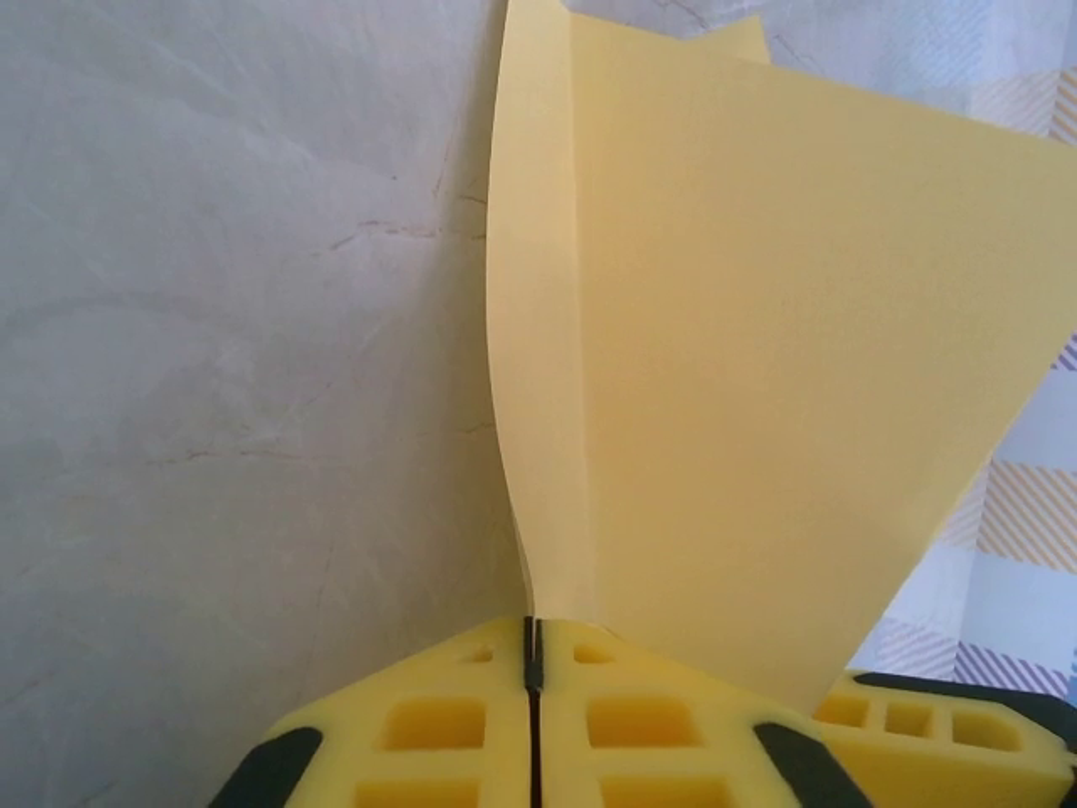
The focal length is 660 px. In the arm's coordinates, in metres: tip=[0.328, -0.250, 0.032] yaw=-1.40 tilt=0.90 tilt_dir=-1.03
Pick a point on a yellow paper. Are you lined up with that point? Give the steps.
Yellow paper: at (783, 293)
Where the gripper would land if lowered vertically: (468, 626)
Error right in the picture: about 0.036 m
Error up in the picture: about 0.050 m
Picture right, in the arm's axes = (cos(yaw), sin(yaw)) = (cos(-1.40), sin(-1.40)) = (0.170, -0.985)
Picture up, in the arm's axes = (-sin(yaw), cos(yaw)) = (0.985, 0.170)
Move = error right * picture right + error up * picture up = 0.036 * (0.170, -0.985) + 0.050 * (0.985, 0.170) = (0.055, -0.027) m
Goal = tip + move = (0.328, -0.250) + (0.055, -0.027) = (0.383, -0.277) m
Length of the move = sqrt(0.055^2 + (-0.027)^2) = 0.061 m
Lined up (within 0.02 m)? 0.061 >= 0.02, so no
